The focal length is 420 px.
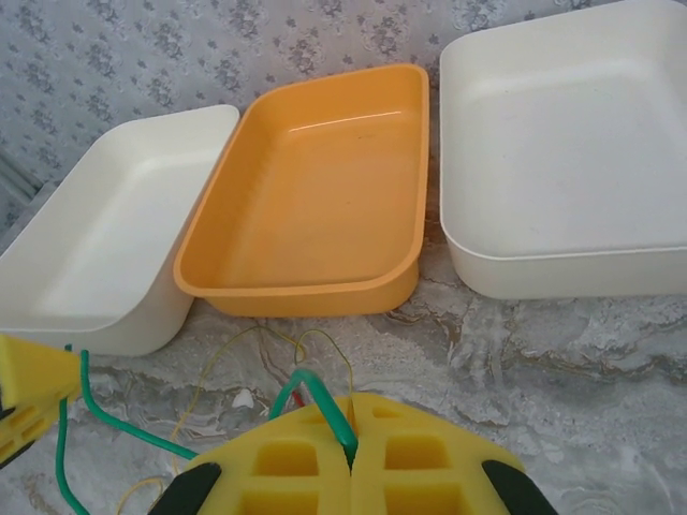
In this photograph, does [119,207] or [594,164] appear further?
[119,207]

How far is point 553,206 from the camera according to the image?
0.416m

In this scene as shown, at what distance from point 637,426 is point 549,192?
23.2cm

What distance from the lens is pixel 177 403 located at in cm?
39.9

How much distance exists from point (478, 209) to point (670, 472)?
0.265 meters

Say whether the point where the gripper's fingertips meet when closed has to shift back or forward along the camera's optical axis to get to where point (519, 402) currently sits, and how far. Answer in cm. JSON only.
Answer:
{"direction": "forward", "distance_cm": 22.4}

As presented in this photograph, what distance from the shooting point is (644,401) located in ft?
0.964

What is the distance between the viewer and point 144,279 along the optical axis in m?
0.520

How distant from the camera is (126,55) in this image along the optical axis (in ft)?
1.931

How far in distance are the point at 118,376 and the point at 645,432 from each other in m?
0.472

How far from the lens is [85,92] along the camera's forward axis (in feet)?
2.102

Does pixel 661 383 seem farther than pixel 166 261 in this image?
No

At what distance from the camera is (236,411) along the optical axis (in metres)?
0.378

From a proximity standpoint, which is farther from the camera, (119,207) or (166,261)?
(119,207)

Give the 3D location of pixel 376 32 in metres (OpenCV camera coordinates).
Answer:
(0.040, -0.291, 0.537)

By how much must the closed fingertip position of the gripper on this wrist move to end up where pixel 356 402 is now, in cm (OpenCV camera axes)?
(0.1, -0.6, -0.7)

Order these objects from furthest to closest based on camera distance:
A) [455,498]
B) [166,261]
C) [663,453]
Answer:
[166,261] > [663,453] > [455,498]

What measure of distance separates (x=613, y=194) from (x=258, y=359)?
381 millimetres

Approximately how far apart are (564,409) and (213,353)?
318mm

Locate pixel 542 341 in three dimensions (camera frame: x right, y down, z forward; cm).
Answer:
(16.1, 6.8, 34.1)

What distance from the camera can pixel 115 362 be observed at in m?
0.454

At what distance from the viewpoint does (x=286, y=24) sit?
0.538 metres

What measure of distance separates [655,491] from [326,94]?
0.536m

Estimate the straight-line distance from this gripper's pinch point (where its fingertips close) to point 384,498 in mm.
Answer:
37

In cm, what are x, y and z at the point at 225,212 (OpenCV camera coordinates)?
(-14.0, -5.3, 49.3)

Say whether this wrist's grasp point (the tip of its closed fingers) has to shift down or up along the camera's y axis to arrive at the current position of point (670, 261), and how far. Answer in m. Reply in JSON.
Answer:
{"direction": "up", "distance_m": 0.033}

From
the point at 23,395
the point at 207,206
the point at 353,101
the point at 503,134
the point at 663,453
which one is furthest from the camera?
the point at 353,101
